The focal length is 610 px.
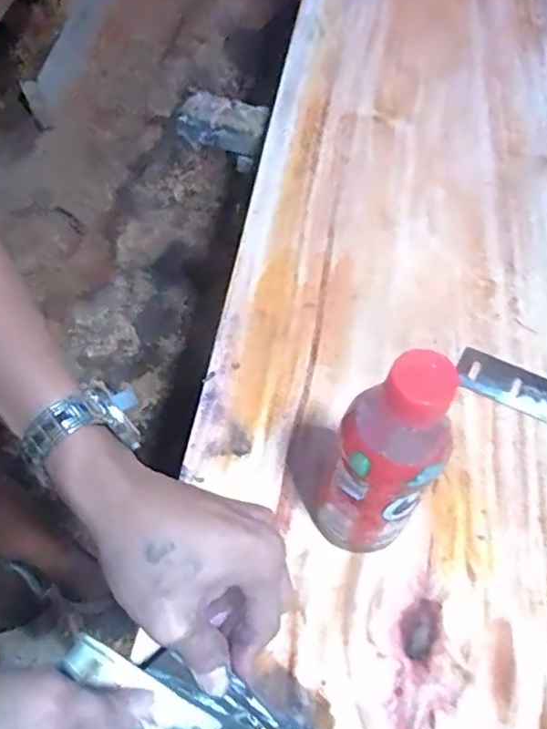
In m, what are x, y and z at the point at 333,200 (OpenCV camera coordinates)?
(0.054, -0.148, 0.576)

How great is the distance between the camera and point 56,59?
205.5 cm

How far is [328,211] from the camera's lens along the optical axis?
56.3 cm

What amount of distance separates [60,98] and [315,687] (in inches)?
81.68

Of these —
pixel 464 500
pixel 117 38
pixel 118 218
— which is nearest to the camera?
pixel 464 500

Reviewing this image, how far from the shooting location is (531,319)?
0.511 meters

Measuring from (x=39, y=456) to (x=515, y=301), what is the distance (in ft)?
1.299

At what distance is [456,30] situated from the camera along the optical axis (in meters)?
0.746

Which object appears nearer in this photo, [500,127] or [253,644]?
[253,644]

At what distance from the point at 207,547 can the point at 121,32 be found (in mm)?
2237

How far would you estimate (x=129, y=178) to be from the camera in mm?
1848

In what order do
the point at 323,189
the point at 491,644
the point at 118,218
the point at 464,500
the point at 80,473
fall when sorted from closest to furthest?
the point at 80,473
the point at 491,644
the point at 464,500
the point at 323,189
the point at 118,218

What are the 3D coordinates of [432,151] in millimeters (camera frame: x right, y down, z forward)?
(154, -205, 623)

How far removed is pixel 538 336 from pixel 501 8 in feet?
1.577

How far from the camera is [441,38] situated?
0.742 meters

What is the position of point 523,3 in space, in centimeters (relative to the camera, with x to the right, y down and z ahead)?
(29.7, -42.9, 78.3)

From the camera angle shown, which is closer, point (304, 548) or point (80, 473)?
point (80, 473)

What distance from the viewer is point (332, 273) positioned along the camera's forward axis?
52.5 cm

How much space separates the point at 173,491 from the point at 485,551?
0.216m

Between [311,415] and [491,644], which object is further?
[311,415]

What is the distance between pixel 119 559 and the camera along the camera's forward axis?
0.969 feet

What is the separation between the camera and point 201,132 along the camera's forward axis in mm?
731

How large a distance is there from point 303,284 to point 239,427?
0.472 feet
